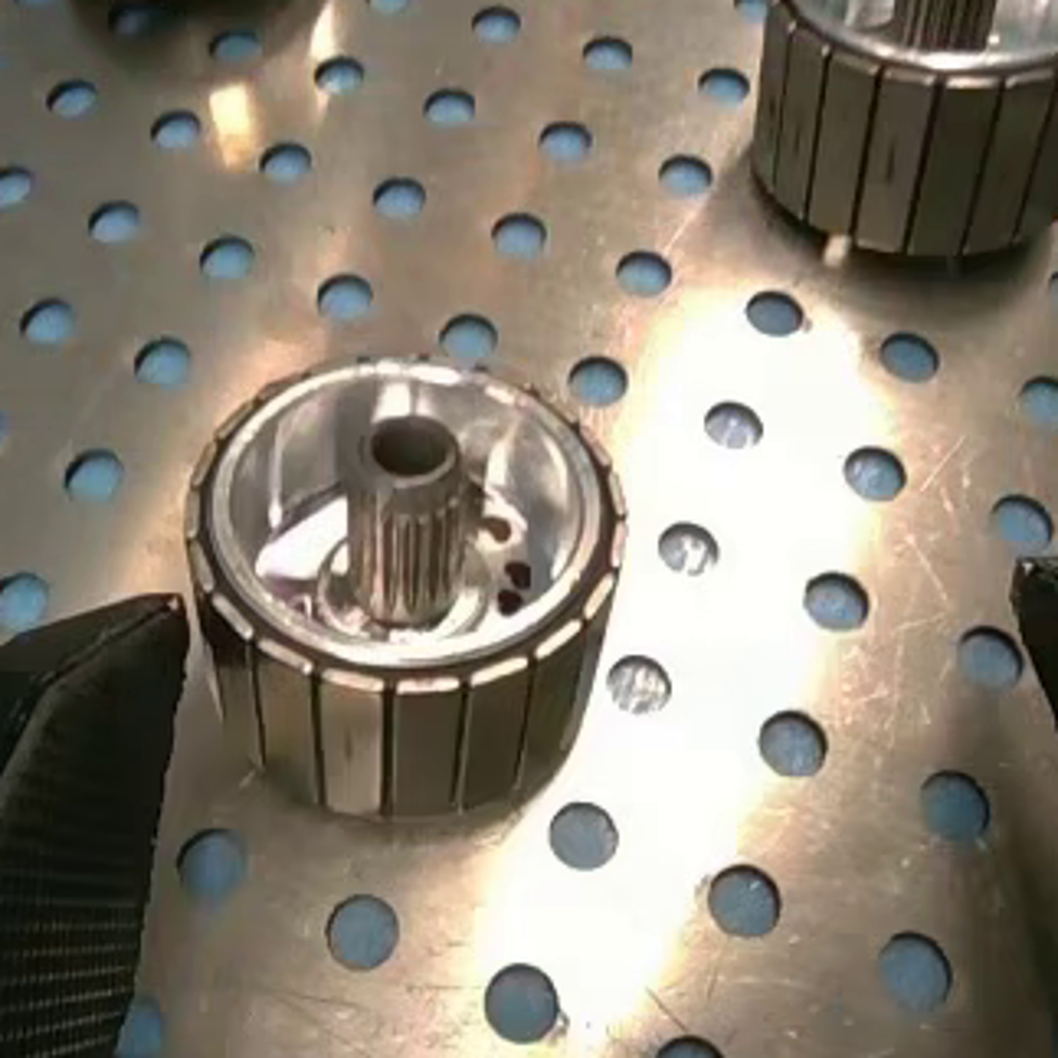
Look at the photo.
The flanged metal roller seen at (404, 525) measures 3.3 cm across.
